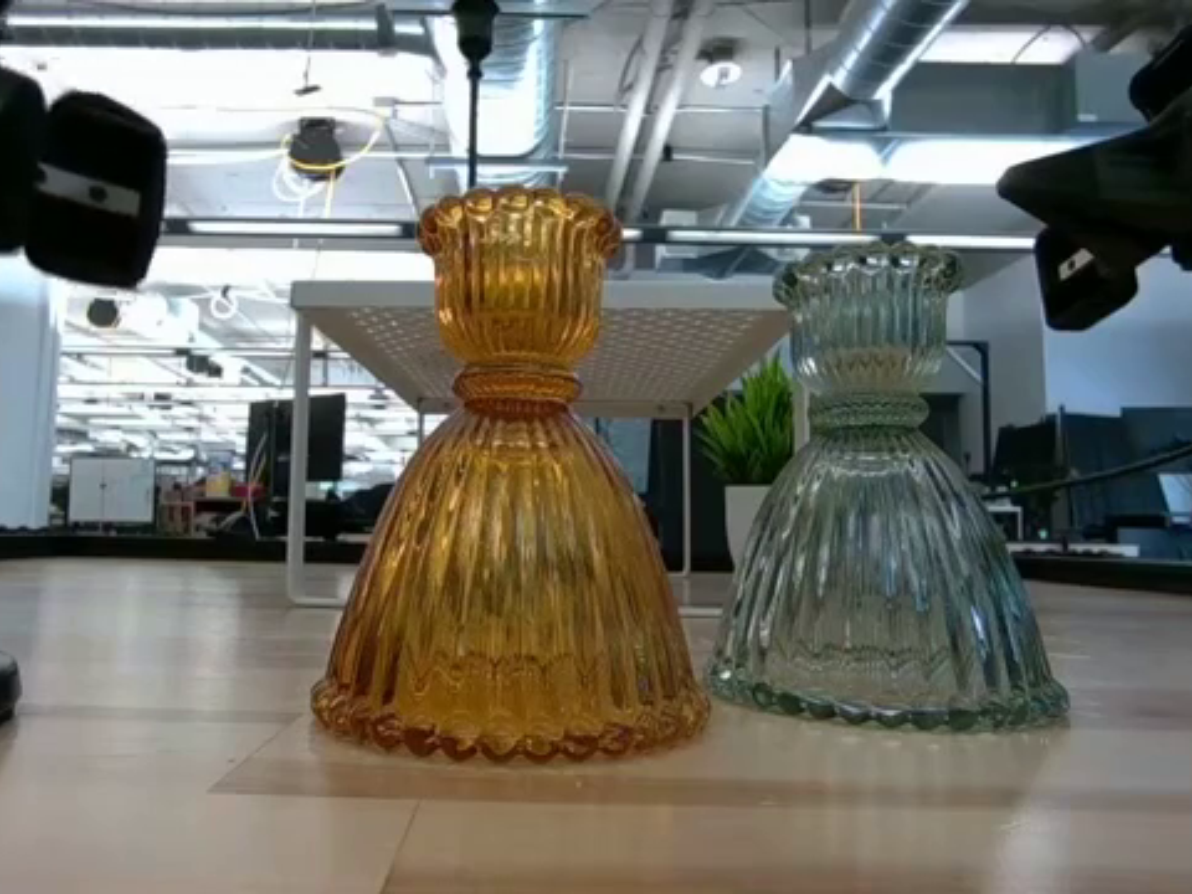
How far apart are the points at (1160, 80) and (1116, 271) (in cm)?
9.9
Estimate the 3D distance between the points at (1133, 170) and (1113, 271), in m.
0.050
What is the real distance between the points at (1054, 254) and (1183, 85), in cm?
9.6
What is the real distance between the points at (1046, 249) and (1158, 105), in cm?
8.3
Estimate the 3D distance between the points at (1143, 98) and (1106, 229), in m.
0.095
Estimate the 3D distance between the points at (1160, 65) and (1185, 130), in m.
0.071
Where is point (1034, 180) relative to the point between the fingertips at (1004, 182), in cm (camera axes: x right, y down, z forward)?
0.9, 0.1, -0.7
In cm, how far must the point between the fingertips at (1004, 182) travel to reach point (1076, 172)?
2.7
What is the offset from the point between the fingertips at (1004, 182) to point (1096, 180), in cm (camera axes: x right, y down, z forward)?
3.1, 0.4, -1.5
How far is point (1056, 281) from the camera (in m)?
0.446
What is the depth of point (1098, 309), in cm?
41.4
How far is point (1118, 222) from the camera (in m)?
0.354
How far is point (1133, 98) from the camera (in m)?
0.404
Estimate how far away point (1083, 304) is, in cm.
41.7
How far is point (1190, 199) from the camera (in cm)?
33.7
